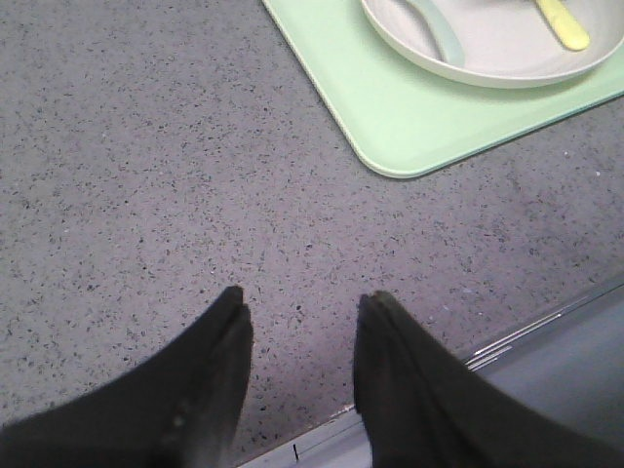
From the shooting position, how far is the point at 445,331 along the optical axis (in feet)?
0.915

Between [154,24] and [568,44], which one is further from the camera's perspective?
[154,24]

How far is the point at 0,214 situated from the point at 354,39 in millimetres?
290

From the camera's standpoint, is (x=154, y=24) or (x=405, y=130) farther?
(x=154, y=24)

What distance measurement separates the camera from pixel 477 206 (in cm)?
32.1

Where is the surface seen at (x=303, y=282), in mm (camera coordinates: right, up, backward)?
(-6, -43, -294)

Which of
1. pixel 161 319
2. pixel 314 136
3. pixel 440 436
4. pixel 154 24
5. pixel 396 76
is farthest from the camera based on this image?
pixel 154 24

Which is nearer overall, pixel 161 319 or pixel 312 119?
pixel 161 319

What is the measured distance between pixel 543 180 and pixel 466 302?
11.0 centimetres

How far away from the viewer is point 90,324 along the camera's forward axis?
0.281m

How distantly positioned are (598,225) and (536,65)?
0.140 m

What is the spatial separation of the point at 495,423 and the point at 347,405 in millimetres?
205

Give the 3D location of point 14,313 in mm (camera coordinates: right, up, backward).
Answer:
(-176, -60, -284)

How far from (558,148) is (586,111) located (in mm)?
46

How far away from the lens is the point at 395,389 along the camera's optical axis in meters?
0.092

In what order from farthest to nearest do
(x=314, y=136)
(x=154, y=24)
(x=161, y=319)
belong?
(x=154, y=24), (x=314, y=136), (x=161, y=319)

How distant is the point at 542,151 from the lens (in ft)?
1.127

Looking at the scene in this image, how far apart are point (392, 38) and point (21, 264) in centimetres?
29.7

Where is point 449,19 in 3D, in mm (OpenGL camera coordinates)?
(115, 162, -405)

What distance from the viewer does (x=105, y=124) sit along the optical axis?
0.355 metres

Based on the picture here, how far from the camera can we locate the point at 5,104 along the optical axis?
36.4 cm

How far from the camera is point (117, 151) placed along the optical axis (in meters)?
0.343

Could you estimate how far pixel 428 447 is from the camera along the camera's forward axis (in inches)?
3.00
